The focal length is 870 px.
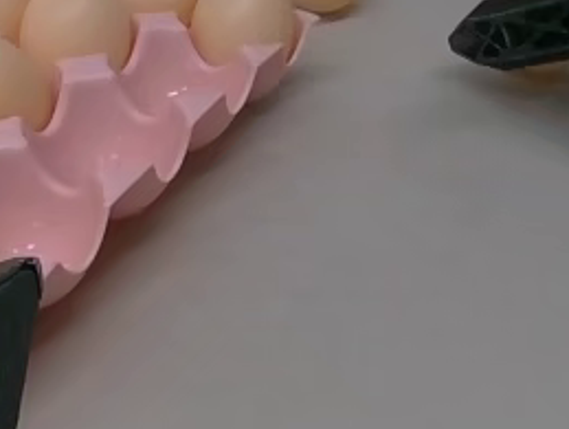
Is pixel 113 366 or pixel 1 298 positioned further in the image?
pixel 113 366

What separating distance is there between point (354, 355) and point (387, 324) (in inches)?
0.61

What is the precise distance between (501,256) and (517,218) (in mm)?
22

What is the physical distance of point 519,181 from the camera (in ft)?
0.98

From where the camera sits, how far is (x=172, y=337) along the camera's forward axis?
23.5 centimetres

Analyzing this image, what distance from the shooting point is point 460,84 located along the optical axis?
35.3cm

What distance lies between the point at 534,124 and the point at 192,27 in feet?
0.44

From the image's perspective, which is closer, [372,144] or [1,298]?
[1,298]

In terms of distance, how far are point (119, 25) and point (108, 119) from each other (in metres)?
0.04

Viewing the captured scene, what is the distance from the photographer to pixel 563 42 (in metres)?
0.31

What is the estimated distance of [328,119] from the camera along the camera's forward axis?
0.33m

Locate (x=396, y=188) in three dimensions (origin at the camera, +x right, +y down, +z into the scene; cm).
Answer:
(3.8, -0.9, 29.5)

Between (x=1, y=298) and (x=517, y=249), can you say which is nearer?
(x=1, y=298)

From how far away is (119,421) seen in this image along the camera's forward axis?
0.21 meters

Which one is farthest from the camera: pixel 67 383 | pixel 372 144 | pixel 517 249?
pixel 372 144

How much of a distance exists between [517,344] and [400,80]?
0.15 meters

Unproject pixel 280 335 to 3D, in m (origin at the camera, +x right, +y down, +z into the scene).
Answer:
(-0.001, 0.033, 0.237)

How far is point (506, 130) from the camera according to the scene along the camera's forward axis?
0.33 meters

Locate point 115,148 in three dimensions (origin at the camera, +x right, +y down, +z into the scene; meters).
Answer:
(-0.054, -0.021, 0.275)

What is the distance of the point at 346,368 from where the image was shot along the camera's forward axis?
0.744 ft

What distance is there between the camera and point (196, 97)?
274mm

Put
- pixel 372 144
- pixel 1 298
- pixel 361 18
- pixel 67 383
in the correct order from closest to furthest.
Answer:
pixel 1 298 < pixel 67 383 < pixel 372 144 < pixel 361 18
